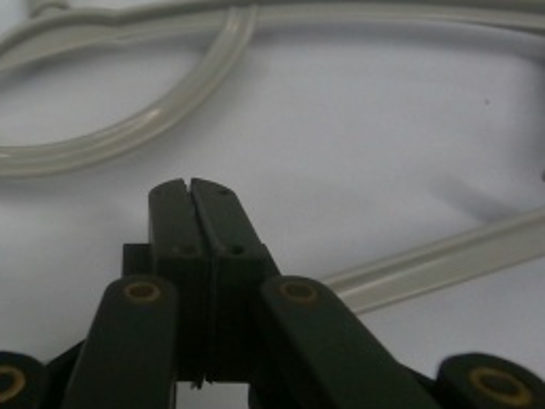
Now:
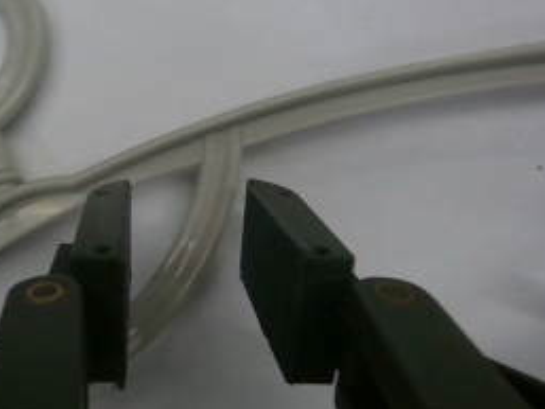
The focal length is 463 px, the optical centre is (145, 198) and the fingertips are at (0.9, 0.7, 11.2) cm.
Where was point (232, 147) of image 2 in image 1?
[247, 24]
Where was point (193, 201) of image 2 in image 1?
[194, 69]
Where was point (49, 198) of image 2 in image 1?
[92, 27]
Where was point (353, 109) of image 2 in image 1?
[350, 14]
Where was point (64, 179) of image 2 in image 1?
[109, 12]
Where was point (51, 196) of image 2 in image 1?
[94, 25]
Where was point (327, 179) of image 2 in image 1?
[314, 73]
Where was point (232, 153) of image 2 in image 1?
[245, 30]
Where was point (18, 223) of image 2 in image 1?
[58, 42]
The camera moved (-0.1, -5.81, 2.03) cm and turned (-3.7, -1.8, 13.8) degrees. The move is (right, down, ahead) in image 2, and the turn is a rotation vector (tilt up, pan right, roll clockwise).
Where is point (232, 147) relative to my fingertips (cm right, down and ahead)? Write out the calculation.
Match in image 1: (247, 24)
Lens distortion: small
Without the rotation = (247, 24) rotated by (3.7, 1.8, -13.8) degrees = (216, -34)
Shift in y = -34 - 147 = -181 px
Pixels from centre = -34 - 198 = -232 px
Depth = (focal length * move down - pixels from centre * move ahead) / shift = (463 * (-5.81) - (-232) * 2.03) / (-181) = (-2690.03 - (-470.96)) / (-181) = -2219.07 / (-181) = 12.3 cm
Right of the camera = (x - centre x) * depth / focal length = (232 - 145) * 12.3 / 463 = 2.3 cm
Down from the camera = (y - centre y) * depth / focal length = (147 - 198) * 12.3 / 463 = -1.4 cm
Offset = (right, down, depth) - fingertips = (2.3, -1.4, 12.3) - (0.9, 0.7, 11.2) = (1.4, -2.1, 1.1) cm
Is that point where the fingertips would close? no
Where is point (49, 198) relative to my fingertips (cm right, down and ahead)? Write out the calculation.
Match in image 1: (92, 27)
Lens distortion: small
Without the rotation = (92, 27) rotated by (3.7, 1.8, -13.8) degrees = (62, 10)
Shift in y = 10 - 198 = -188 px
Pixels from centre = 10 - 198 = -188 px
Depth = (focal length * move down - pixels from centre * move ahead) / shift = (463 * (-5.81) - (-188) * 2.03) / (-188) = (-2690.03 - (-381.64)) / (-188) = -2308.39 / (-188) = 12.3 cm
Right of the camera = (x - centre x) * depth / focal length = (49 - 145) * 12.3 / 463 = -2.6 cm
Down from the camera = (y - centre y) * depth / focal length = (198 - 198) * 12.3 / 463 = 0.0 cm
Offset = (right, down, depth) - fingertips = (-2.6, 0.0, 12.3) - (0.9, 0.7, 11.2) = (-3.5, -0.7, 1.1) cm
Is that point where the fingertips would close? maybe
